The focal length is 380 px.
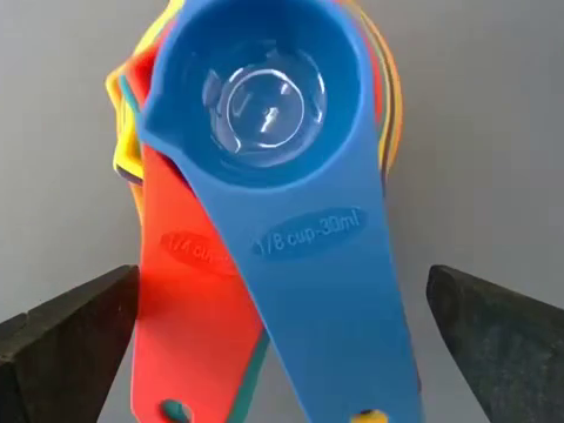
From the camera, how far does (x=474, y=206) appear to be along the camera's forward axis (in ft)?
0.528

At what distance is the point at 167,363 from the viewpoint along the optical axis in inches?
4.24

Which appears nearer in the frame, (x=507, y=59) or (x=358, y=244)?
(x=358, y=244)

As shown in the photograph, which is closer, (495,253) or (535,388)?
(535,388)

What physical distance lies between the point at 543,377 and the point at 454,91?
0.392 ft

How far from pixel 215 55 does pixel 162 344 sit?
0.080 metres

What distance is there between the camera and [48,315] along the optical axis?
0.070 metres

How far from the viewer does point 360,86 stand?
86 millimetres

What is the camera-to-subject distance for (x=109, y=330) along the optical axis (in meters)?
0.085

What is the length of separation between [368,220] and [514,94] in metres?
0.111

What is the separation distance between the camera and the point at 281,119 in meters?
0.098

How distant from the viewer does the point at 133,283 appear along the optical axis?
0.325ft

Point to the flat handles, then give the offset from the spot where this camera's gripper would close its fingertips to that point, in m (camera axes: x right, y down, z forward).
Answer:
(225, 270), offset (-0.016, -0.004, -0.009)

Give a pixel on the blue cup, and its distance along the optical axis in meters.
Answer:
[260, 88], 0.097 meters

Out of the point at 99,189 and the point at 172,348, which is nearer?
the point at 172,348

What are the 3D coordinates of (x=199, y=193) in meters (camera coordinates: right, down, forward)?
(-0.020, -0.004, 0.089)

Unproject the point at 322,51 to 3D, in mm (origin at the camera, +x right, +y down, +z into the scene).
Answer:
(9, -37, 90)

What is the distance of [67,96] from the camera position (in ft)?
0.558

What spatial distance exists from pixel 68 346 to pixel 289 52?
0.082 m
